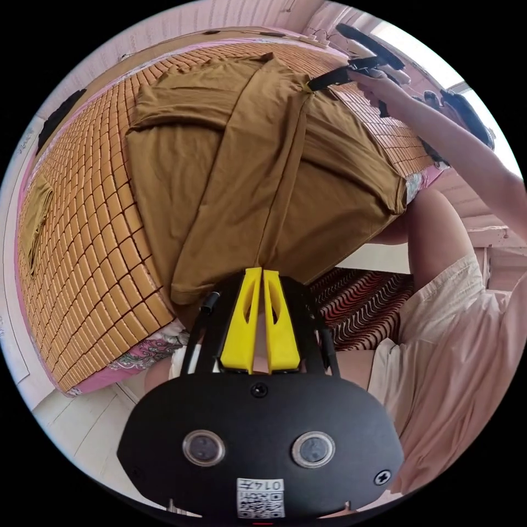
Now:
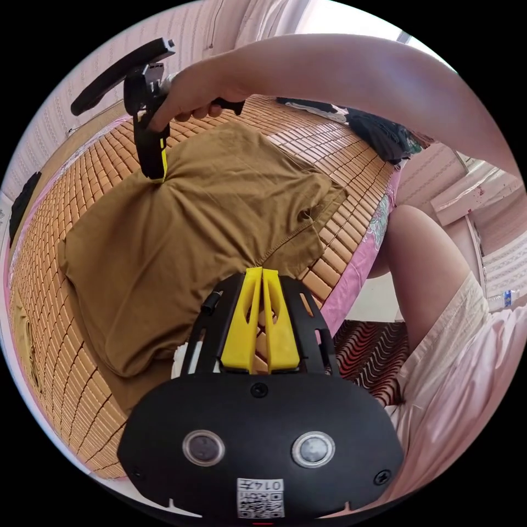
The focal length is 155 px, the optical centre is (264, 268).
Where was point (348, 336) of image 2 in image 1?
[355, 281]
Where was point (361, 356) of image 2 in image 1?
[367, 292]
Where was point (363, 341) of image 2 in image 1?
[371, 282]
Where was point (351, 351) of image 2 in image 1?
[358, 288]
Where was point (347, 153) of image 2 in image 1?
[397, 130]
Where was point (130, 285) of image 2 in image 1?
[216, 135]
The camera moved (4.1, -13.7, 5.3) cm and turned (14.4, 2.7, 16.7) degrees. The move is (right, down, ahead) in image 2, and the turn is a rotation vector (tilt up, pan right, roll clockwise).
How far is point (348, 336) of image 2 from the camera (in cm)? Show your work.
Same point in image 1: (355, 281)
Lens distortion: too large to triangulate
Estimated depth: about 38.2 cm
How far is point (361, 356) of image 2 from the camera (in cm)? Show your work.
Same point in image 1: (367, 292)
Lens distortion: too large to triangulate
Estimated depth: about 29.0 cm
